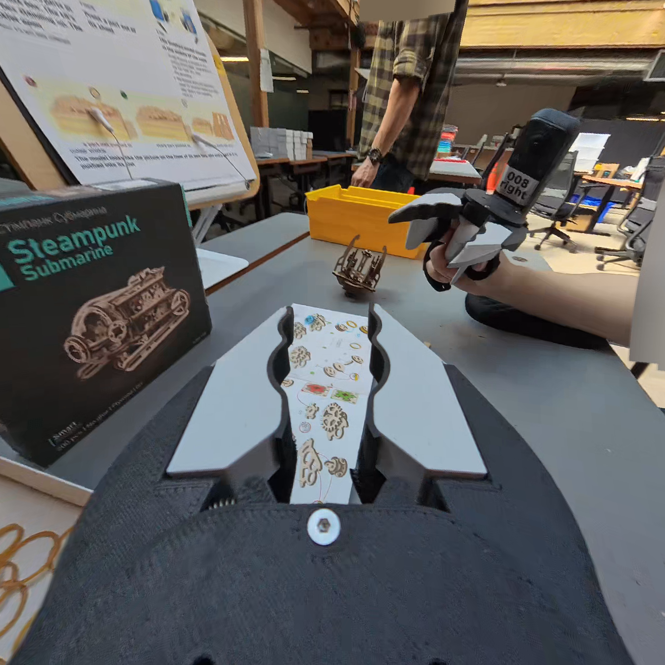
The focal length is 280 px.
### Assess if the instruction page at pixel (118, 90) is at a larger distance from the camera than pixel (86, 477).
yes

### Assess if pixel (604, 535) is at a larger distance from the camera than the yellow bin at pixel (360, 215).
no

### Assess if the printed instruction sheet at pixel (331, 396) is at a larger distance from the camera than pixel (588, 296).
no

### Assess if the person at pixel (403, 90) is at a larger distance from the camera than the grey table at pixel (554, 409).
yes

### Assess if pixel (42, 130) is at a larger distance from the camera than the black model kit box at pixel (97, 306).
yes

### Assess if pixel (628, 151) is at a larger distance from the camera than pixel (407, 550).
yes

